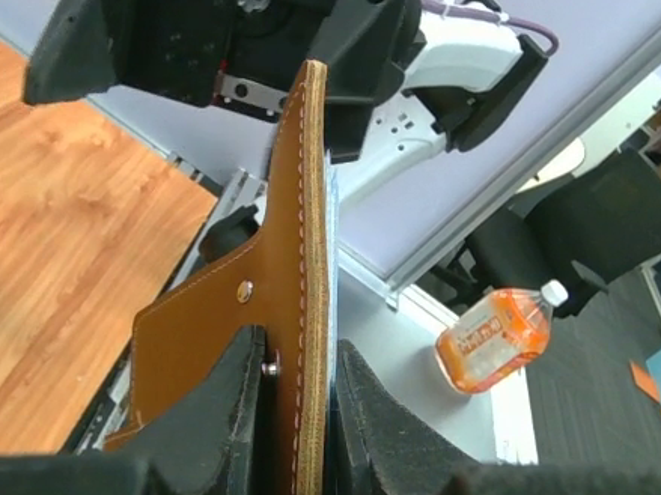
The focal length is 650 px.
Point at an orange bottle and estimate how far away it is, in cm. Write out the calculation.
Position in the image: (493, 343)
Endpoints: (443, 371), (565, 290)
Size in pixels = √((565 − 443)² + (371 − 290)²) = 146 px
Real size ≈ 20.1 cm
Distance from the camera = focal length × real size / size in pixels = 650 × 20.1 / 146 = 89.5 cm
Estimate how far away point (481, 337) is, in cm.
89.3
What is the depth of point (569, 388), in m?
3.119
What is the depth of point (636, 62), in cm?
76.8
